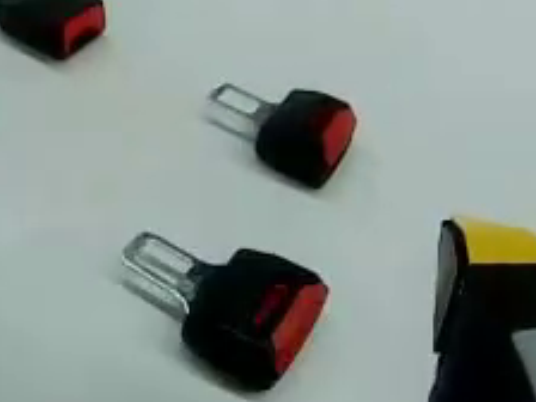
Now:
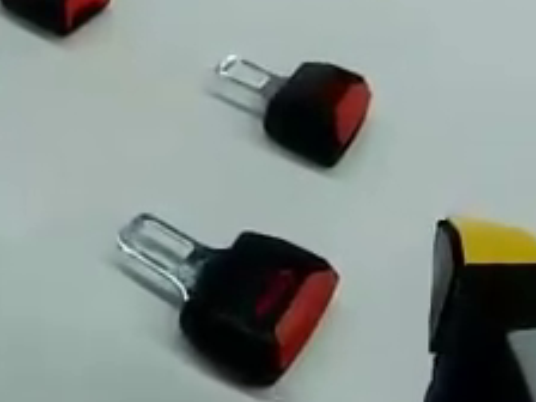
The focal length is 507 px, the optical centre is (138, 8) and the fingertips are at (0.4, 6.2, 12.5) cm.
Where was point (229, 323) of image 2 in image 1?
[228, 333]
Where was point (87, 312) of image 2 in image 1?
[89, 324]
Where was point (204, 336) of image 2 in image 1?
[204, 345]
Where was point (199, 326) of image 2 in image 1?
[200, 336]
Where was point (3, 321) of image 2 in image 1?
[8, 334]
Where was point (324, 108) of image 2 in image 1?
[312, 134]
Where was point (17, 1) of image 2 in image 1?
[15, 25]
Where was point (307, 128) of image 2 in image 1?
[296, 152]
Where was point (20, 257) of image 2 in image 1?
[24, 273]
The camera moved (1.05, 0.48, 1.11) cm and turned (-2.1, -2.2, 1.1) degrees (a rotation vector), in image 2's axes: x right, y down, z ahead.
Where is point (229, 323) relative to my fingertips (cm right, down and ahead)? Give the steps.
In image 1: (228, 333)
Lens distortion: too large to triangulate
Depth ≈ 14.7 cm
Right of the camera ≈ 3.1 cm
Down from the camera ≈ 10.8 cm
From the fingertips = (right, down, depth) - fingertips = (3.1, 10.8, 14.7) - (0.4, 6.2, 12.5) = (2.7, 4.6, 2.2) cm
Between the fingers? no
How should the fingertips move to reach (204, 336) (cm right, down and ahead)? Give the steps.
In image 1: (204, 345)
Lens distortion: too large to triangulate
Depth ≈ 15.4 cm
Right of the camera ≈ 2.4 cm
Down from the camera ≈ 11.8 cm
From the fingertips = (right, down, depth) - fingertips = (2.4, 11.8, 15.4) - (0.4, 6.2, 12.5) = (2.0, 5.6, 2.9) cm
Between the fingers? no
